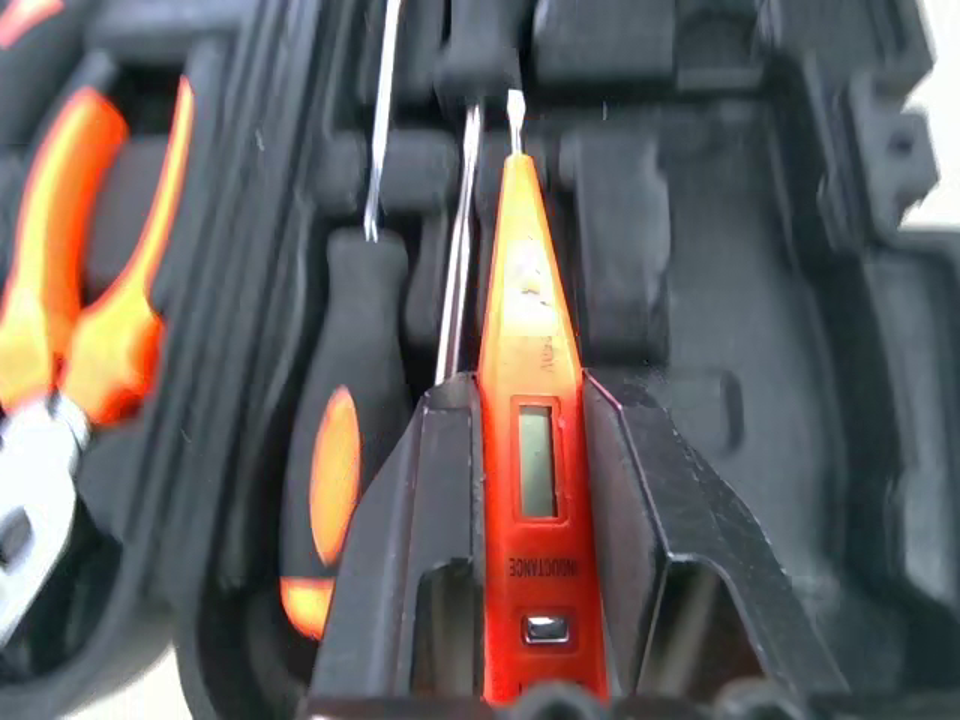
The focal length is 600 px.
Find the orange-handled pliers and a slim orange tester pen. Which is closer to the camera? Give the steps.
Orange-handled pliers: at (113, 350), depth: about 12.4 cm
Slim orange tester pen: at (527, 449), depth: about 8.5 cm
Compare the depths: 8.5 < 12.4
Closer to the camera: slim orange tester pen
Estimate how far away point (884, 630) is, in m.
0.098
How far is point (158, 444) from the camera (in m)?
0.117
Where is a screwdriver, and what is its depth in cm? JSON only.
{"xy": [332, 449], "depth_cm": 11.3}
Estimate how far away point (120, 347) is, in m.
0.124
